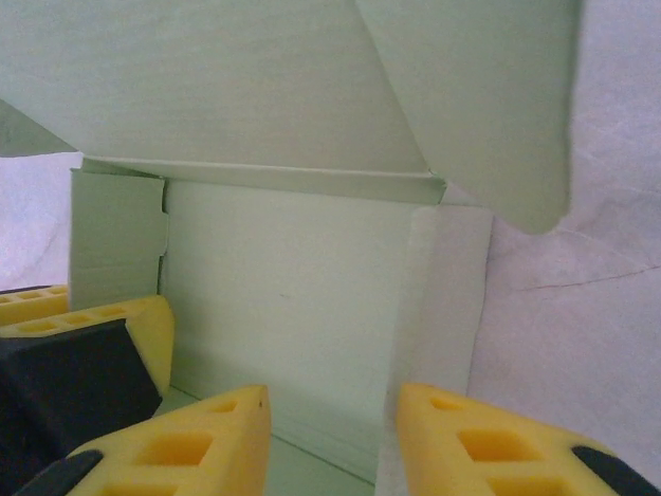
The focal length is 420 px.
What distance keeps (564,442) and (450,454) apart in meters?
0.019

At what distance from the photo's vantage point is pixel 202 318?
0.187 meters

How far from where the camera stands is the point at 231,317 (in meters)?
0.177

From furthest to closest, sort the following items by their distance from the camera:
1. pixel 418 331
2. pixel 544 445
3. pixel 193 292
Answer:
pixel 193 292
pixel 418 331
pixel 544 445

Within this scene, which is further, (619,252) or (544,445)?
(619,252)

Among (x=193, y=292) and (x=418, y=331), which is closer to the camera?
(x=418, y=331)

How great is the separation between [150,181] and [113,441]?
0.142 metres

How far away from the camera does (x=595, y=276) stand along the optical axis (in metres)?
0.106

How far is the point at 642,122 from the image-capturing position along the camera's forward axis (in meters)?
0.099

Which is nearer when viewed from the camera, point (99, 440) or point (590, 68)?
point (99, 440)

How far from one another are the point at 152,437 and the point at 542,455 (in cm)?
6.2

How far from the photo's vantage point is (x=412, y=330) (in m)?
0.088

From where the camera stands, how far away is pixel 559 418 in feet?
0.367

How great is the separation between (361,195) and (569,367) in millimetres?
77

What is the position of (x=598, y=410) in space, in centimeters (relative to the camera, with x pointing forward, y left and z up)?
(10.7, -6.9, -4.2)

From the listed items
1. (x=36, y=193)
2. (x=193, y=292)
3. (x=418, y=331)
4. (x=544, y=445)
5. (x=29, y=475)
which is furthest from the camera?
(x=36, y=193)

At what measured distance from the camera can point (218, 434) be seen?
70 mm

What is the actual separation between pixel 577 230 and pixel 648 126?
0.028 m

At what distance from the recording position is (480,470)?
0.059 m

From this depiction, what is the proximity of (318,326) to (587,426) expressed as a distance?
0.086m

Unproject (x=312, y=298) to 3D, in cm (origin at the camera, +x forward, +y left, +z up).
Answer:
(15.4, 0.7, -1.9)

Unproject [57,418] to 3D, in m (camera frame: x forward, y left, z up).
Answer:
(0.120, 0.080, -0.050)

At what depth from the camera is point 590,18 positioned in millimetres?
103
